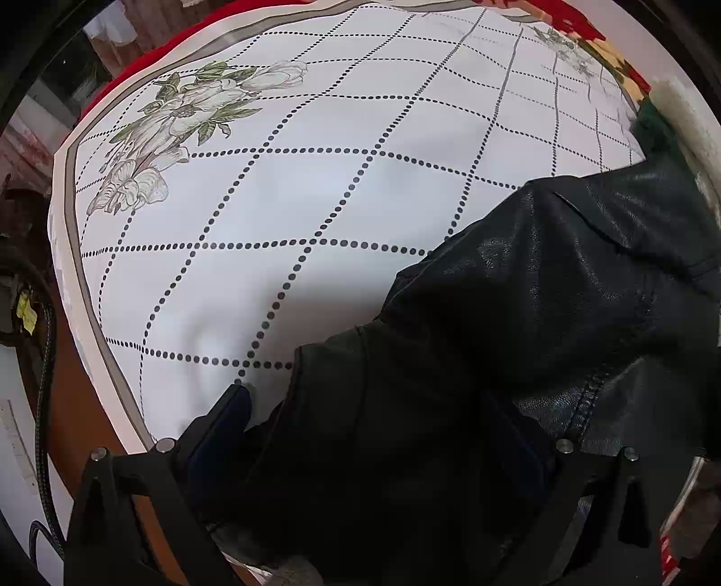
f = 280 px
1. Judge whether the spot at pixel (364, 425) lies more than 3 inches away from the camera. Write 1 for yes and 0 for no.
1
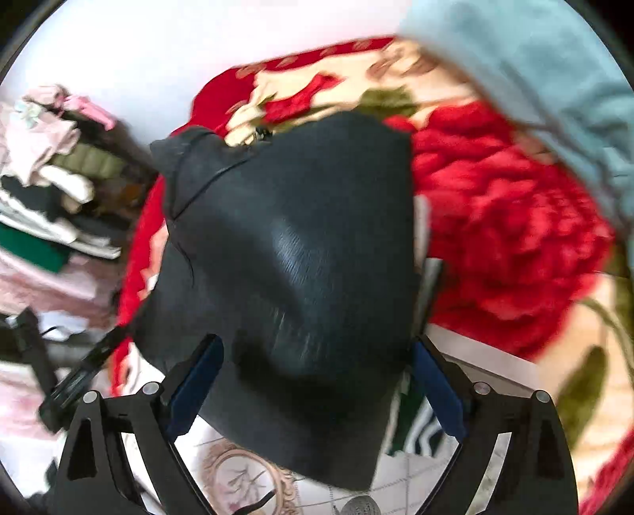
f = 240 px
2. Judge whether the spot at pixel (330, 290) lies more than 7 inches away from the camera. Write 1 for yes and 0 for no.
0
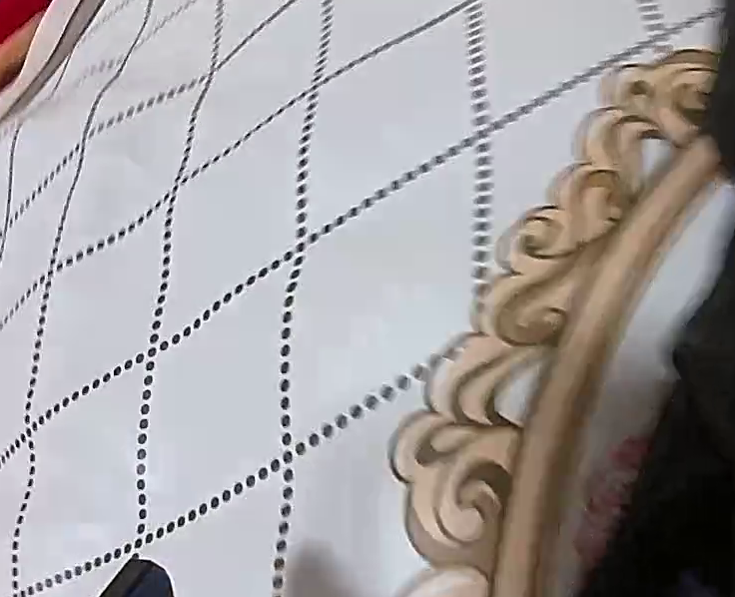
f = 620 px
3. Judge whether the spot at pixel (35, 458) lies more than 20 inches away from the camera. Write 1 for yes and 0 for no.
0
